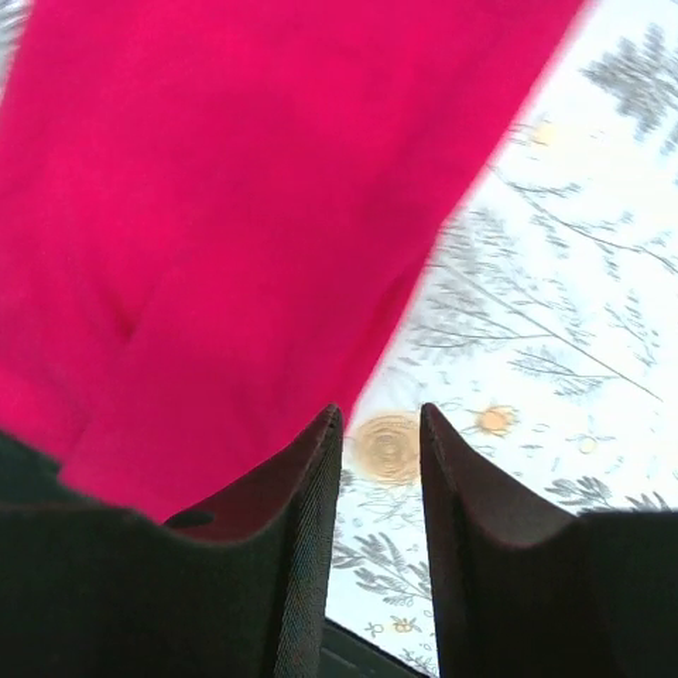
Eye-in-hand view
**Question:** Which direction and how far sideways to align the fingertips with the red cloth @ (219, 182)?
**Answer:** left by 7 centimetres

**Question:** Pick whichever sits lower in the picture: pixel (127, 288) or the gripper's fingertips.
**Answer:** the gripper's fingertips

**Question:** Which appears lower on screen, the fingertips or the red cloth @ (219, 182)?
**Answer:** the fingertips

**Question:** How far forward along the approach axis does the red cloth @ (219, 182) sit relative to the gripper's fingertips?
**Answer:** around 13 centimetres

